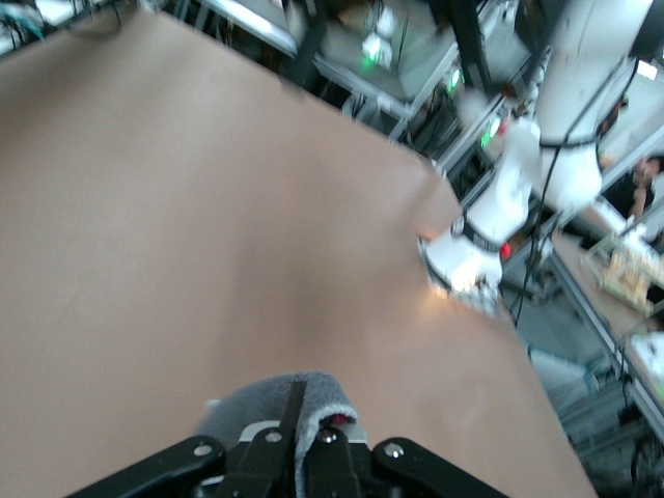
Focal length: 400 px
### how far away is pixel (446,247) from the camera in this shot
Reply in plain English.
Looking through the camera, pixel (446,247) is about 37.4 inches away.

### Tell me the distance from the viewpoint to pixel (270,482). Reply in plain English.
Pixel (270,482) appears at a camera distance of 3.6 inches.

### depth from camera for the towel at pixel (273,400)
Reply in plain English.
From where the picture was taken, the towel at pixel (273,400) is about 6.2 inches away.

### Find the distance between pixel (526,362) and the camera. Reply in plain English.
From the viewpoint of this photo, pixel (526,362) is 36.5 inches away.

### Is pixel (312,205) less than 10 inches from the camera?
No

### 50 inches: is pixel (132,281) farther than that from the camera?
No

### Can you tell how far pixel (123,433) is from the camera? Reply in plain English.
Pixel (123,433) lies at roughly 16.3 inches from the camera.

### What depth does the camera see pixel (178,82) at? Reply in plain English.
Pixel (178,82) lies at roughly 39.5 inches from the camera.

